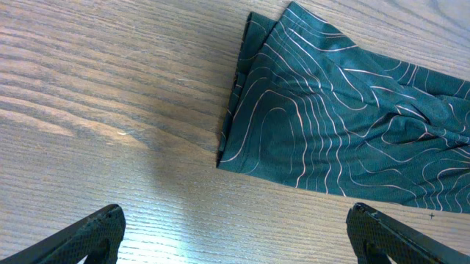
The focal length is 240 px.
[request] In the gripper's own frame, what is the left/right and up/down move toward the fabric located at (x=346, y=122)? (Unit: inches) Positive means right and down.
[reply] [4.3, 0.9]
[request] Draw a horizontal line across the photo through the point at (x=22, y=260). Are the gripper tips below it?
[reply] no
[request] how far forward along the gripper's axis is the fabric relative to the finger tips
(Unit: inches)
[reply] 5.7
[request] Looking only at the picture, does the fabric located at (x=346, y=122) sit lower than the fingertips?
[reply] no
